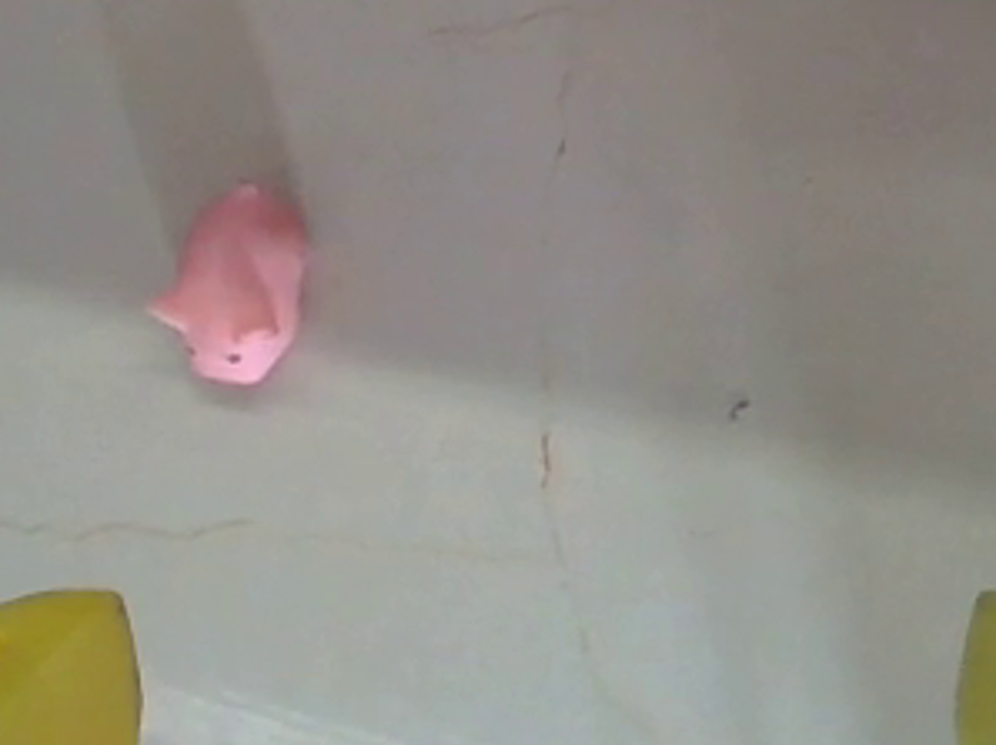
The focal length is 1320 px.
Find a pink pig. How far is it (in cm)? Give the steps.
Pixel: (228, 305)
Opposite edges: (197, 369), (285, 200)
Apparent span = √((285 - 197)² + (369 - 200)²) = 191 px
Actual span ≈ 4.6 cm
Distance from the camera = focal length · actual span / apparent span = 1320 · 4.6 / 191 = 31.8 cm
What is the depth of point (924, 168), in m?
0.313
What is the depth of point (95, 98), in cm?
34.8
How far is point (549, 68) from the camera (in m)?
0.330
